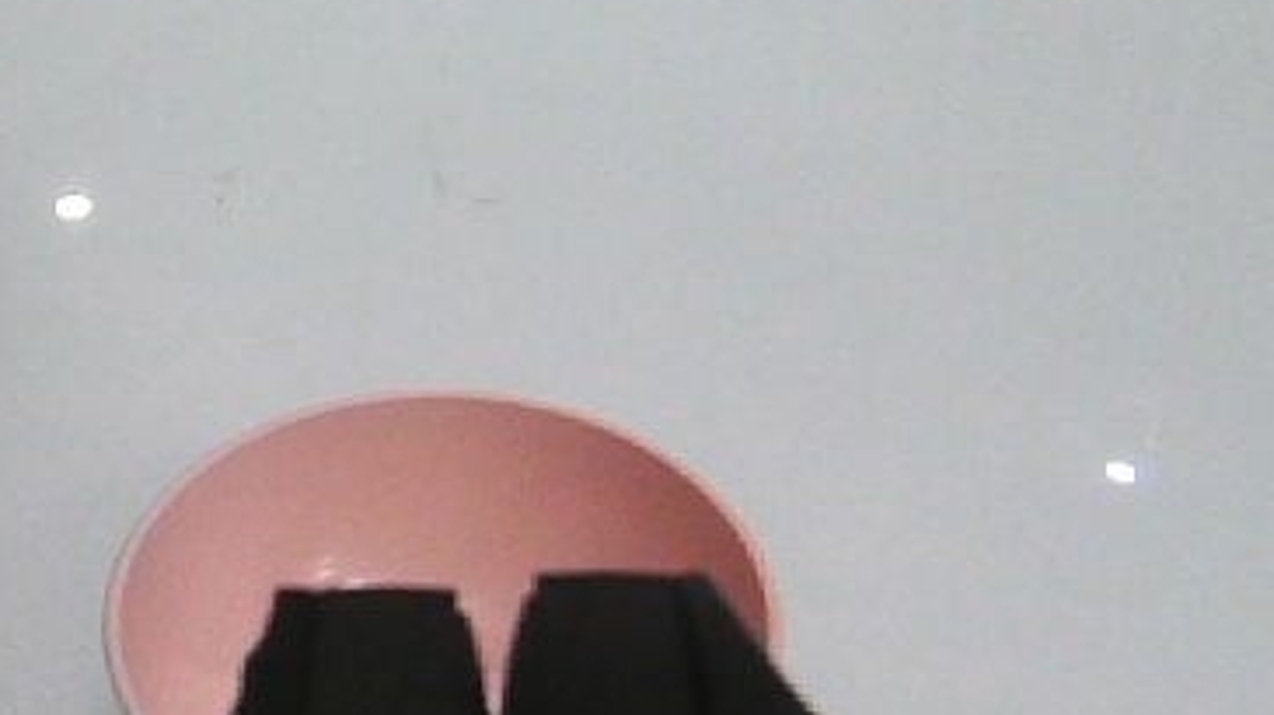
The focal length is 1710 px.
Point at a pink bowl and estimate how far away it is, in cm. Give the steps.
Location: (469, 493)
Edge pixels: (105, 633), (702, 486)
Size in the image = sqrt((702 - 105)**2 + (633 - 486)**2) = 615 px
True size ~ 13.3 cm
Depth = focal length * true size / size in the image = 1710 * 13.3 / 615 = 37.0 cm
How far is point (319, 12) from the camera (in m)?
0.719
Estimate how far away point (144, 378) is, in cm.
49.7
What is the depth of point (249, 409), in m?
0.486
